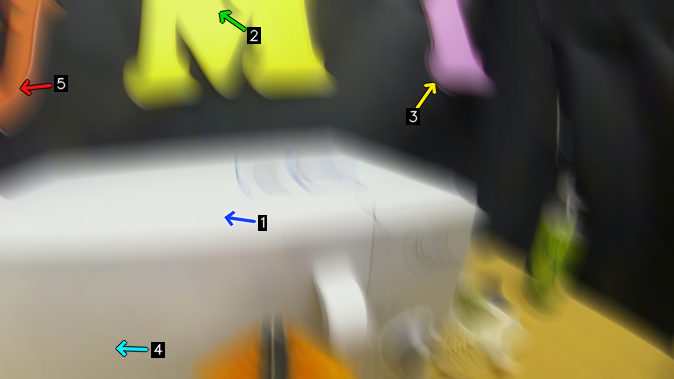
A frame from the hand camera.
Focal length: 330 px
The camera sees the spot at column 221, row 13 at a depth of four hundred thirty-nine millimetres.
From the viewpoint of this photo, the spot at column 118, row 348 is one hundred twenty-two millimetres away.
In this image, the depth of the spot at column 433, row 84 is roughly six hundred six millimetres.
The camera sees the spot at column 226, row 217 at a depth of one hundred forty millimetres.
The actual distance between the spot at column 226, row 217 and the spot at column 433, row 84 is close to five hundred eighty-five millimetres.
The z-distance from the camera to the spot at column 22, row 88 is three hundred ten millimetres.
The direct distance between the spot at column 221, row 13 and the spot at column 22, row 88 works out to three hundred sixty-five millimetres.
